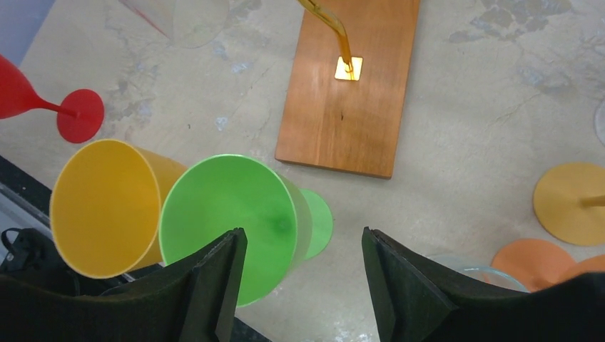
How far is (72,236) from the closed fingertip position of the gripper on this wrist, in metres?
0.158

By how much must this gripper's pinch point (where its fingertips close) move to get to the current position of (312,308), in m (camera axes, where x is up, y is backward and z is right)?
(-0.100, -0.167, 0.007)

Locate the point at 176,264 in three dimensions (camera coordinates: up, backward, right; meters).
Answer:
(-0.028, -0.095, -0.041)

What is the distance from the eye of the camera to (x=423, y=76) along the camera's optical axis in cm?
32.1

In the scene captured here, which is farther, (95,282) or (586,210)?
(95,282)

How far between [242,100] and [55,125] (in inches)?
10.82

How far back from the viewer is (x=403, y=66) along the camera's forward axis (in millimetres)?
306

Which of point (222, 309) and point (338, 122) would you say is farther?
point (338, 122)

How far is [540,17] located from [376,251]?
13.23 inches

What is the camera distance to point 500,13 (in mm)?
313

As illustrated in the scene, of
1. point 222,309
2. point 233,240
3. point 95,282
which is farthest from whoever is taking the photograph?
point 95,282

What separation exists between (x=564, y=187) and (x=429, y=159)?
0.382ft

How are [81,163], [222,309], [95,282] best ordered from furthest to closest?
[95,282] > [81,163] > [222,309]

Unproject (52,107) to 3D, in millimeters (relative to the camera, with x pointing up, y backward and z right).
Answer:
(81, -372, -311)

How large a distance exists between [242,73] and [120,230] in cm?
22.3

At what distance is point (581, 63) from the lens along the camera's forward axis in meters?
0.291

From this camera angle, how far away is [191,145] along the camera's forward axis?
368 millimetres

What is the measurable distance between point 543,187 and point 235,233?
289 mm

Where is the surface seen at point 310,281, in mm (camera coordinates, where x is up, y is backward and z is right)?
(-109, -317, 3)

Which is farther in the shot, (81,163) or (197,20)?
(197,20)

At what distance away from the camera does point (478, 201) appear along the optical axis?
29.3cm

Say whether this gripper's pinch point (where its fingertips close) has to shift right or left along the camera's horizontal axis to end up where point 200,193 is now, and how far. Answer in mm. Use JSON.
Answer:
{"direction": "left", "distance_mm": 67}

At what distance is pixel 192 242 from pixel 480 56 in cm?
31.9

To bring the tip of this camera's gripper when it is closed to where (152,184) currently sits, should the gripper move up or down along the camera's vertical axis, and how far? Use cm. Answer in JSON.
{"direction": "up", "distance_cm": 2.8}

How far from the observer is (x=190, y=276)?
0.087 m

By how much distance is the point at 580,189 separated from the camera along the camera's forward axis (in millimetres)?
269

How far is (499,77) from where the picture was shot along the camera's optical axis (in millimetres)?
305
